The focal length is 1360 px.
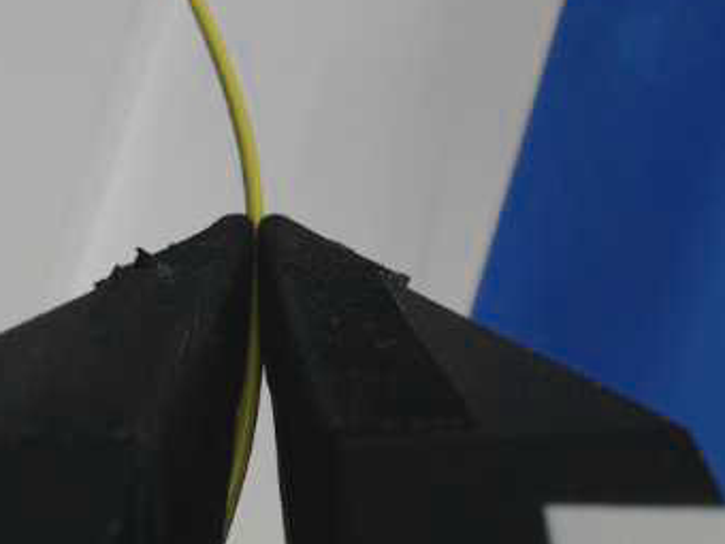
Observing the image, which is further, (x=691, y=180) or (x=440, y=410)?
(x=691, y=180)

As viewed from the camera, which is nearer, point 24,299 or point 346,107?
point 24,299

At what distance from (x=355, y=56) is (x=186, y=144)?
0.041 m

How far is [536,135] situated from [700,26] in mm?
47

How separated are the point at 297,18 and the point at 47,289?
77 millimetres

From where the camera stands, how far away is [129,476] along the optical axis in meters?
0.071

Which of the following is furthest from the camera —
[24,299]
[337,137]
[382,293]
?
[337,137]

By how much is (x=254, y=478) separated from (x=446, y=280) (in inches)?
2.29

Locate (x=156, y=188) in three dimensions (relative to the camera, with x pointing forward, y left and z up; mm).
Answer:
(276, 42, 17)

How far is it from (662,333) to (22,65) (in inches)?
5.97

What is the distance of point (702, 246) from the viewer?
0.310 metres

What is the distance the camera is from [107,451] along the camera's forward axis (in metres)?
0.072

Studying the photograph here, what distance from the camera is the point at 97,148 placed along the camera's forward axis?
0.889 feet

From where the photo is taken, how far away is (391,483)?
2.93 inches

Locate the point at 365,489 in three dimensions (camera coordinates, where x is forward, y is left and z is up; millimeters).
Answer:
(74, 0, -12)

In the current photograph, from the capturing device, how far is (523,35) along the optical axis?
0.974 feet

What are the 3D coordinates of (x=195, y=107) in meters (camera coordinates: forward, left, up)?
(0.278, 0.034, 0.034)

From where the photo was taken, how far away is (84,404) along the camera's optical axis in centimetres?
8.2

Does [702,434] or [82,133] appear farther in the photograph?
[702,434]

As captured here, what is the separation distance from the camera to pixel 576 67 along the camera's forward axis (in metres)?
0.302

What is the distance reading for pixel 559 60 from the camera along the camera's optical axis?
0.301 metres

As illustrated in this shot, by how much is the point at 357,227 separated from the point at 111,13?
70mm

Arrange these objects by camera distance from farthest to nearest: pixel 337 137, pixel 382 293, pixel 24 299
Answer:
pixel 337 137
pixel 24 299
pixel 382 293
